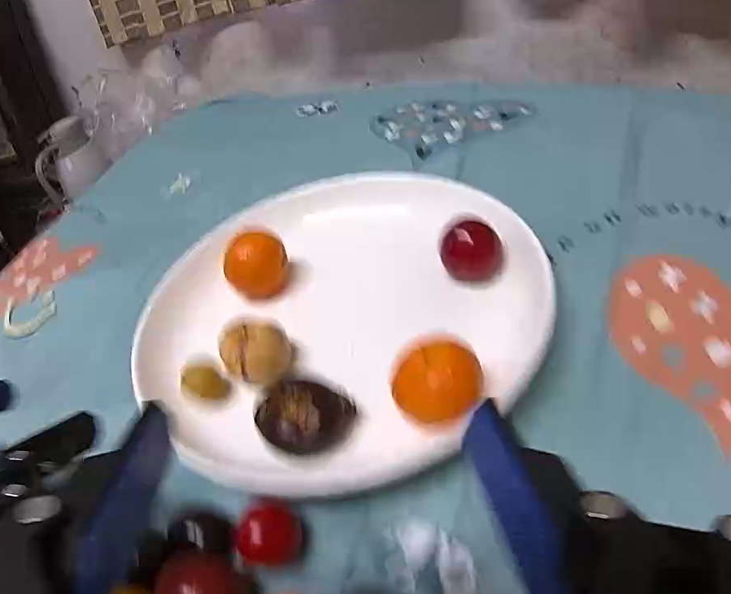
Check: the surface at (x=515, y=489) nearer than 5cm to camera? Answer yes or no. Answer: No.
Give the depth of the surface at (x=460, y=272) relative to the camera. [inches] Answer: 11.8in.
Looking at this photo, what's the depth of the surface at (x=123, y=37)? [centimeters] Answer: 108.0cm.
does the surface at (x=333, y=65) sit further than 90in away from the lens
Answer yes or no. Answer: No.
